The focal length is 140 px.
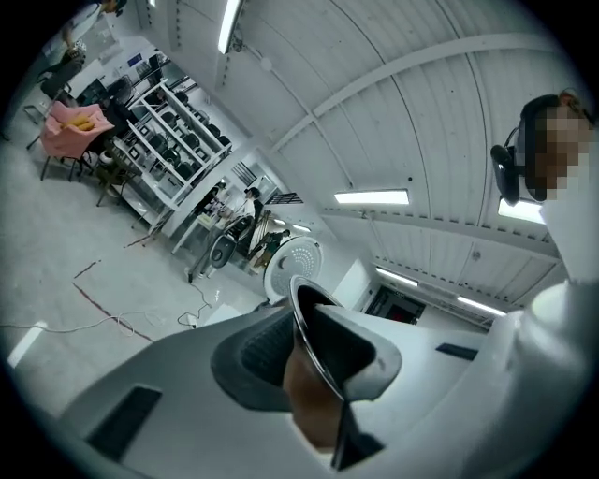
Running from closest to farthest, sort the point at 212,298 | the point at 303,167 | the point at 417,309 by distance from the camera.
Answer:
the point at 212,298 < the point at 303,167 < the point at 417,309

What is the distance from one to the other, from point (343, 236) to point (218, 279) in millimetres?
3548

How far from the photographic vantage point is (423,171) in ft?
4.301

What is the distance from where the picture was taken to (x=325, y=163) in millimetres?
2367

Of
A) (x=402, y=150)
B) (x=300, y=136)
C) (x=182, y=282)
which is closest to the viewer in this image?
(x=402, y=150)

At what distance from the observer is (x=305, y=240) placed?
19.03 inches

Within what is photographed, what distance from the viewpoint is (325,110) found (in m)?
1.336

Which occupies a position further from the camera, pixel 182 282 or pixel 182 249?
pixel 182 249

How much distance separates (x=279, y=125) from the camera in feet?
7.146

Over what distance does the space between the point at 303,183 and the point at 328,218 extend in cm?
121.4

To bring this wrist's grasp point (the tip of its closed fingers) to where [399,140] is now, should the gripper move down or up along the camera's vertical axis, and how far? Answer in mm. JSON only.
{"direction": "up", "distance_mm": 1176}

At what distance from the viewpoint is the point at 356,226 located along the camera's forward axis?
135.20 inches

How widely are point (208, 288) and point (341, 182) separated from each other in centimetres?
290.2

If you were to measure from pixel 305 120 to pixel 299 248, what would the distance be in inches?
78.93

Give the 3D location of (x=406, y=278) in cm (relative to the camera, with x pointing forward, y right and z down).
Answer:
(285.0, 246.3, 95.9)

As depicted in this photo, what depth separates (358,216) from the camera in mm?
2789

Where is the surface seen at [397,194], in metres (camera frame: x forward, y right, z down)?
(1.429, 1.099, -0.514)

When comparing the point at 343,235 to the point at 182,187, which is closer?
the point at 182,187

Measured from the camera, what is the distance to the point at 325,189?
3030 millimetres

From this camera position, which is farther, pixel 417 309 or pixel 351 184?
pixel 417 309

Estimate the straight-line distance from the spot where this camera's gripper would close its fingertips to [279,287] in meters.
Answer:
0.385

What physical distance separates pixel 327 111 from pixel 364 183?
4.103 feet

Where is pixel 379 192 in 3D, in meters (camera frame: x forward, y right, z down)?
(1.601, 0.960, -0.577)

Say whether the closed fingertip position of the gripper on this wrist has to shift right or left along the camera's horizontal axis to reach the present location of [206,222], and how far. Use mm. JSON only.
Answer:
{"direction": "left", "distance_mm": 1597}

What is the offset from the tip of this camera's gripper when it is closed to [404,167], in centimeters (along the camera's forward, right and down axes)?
(135.4, 129.2, -95.2)

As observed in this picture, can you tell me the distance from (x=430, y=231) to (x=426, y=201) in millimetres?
462

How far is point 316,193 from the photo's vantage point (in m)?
3.379
